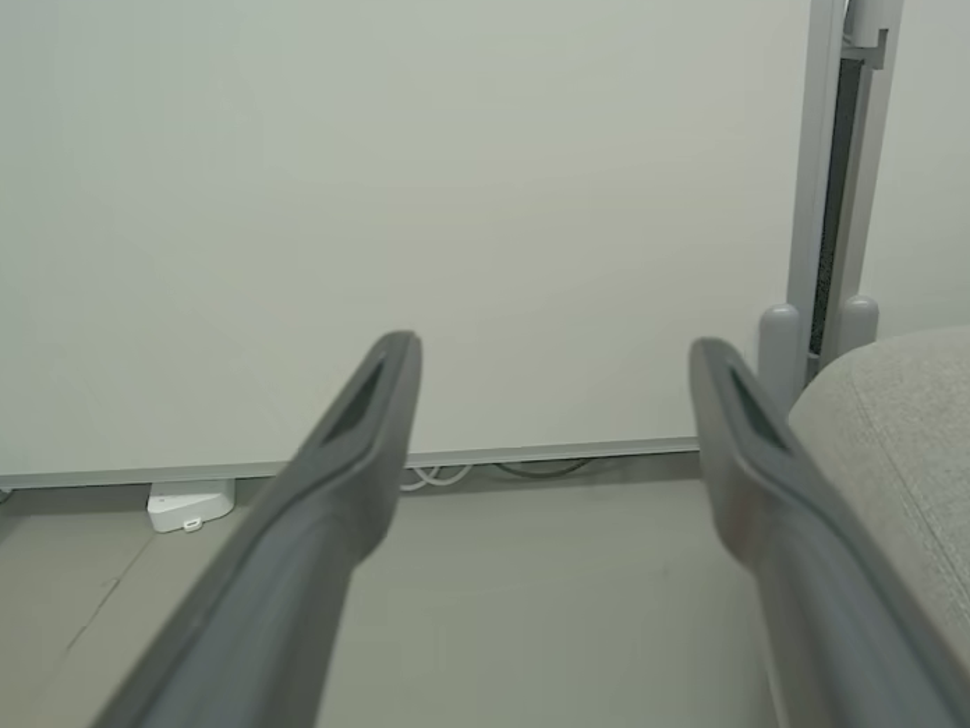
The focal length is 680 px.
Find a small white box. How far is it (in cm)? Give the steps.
Pixel: (184, 504)
Edge pixels: (147, 508), (232, 502)
Apparent span = sqrt((232 - 147)^2 + (508 - 502)^2) = 85 px
Physical span ≈ 9.6 cm
Depth = focal length * physical span / apparent span = 680 * 9.6 / 85 = 76.8 cm
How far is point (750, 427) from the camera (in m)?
0.087
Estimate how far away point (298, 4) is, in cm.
56.6
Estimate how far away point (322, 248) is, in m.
0.665
